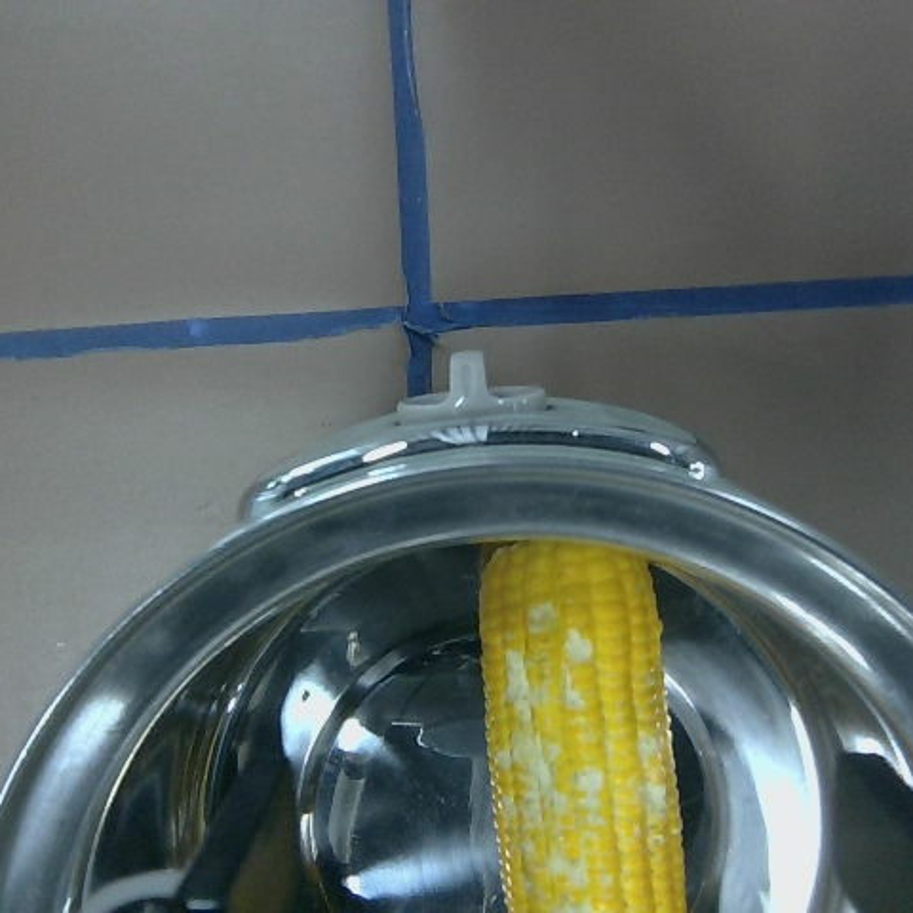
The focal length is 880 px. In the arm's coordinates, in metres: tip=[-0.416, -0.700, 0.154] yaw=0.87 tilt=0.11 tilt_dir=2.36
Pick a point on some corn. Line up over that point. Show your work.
Corn: pixel (569, 626)
Where the gripper would land: (539, 693)
Offset right in the picture ≈ 0.008 m
Offset up in the picture ≈ 0.017 m
Picture right, in the arm's axes = (cos(yaw), sin(yaw)) = (cos(0.87), sin(0.87)) = (0.645, 0.764)
Picture up, in the arm's axes = (-sin(yaw), cos(yaw)) = (-0.764, 0.645)
Move = offset right * picture right + offset up * picture up = 0.008 * (0.645, 0.764) + 0.017 * (-0.764, 0.645) = (-0.008, 0.017) m
New position = tip + move = (-0.416, -0.700) + (-0.008, 0.017) = (-0.424, -0.683) m
Distance to move = sqrt((-0.008)^2 + 0.017^2) = 0.019 m
Lined up to begin with (within 0.02 m)? 0.019 < 0.02, so yes
